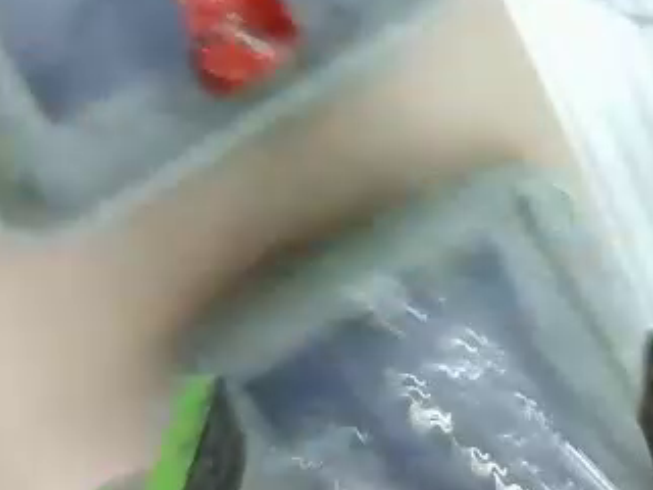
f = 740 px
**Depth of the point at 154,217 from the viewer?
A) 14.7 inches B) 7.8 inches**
A

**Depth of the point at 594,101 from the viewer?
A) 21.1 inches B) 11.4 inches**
A

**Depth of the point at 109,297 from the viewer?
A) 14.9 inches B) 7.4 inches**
A

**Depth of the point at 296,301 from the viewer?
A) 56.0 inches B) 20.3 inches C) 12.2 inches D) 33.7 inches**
C

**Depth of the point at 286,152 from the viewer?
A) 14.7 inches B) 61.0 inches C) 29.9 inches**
A

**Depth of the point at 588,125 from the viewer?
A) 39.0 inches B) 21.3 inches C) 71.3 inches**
B

